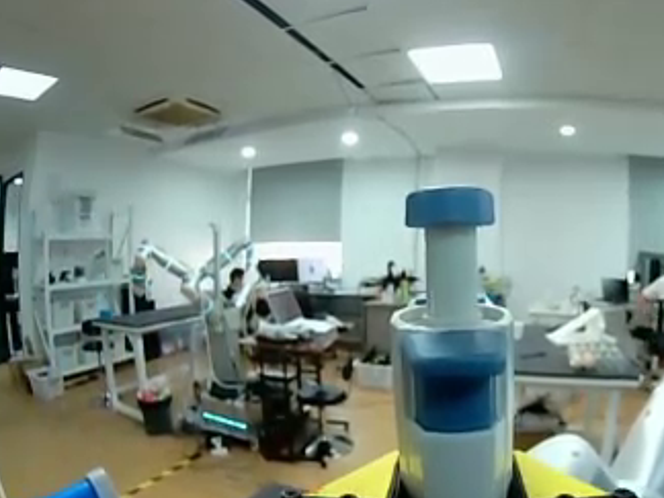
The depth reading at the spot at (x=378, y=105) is 3.93 m.
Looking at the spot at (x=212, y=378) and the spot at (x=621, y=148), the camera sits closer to the spot at (x=212, y=378).
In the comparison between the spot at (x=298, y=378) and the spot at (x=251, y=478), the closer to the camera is the spot at (x=251, y=478).
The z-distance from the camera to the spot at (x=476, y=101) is 3.56 m.
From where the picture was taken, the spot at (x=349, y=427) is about 2.92 m away.
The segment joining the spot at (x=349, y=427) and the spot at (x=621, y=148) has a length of 4.17 m.
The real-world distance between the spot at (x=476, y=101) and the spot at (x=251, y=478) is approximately 3.39 m.
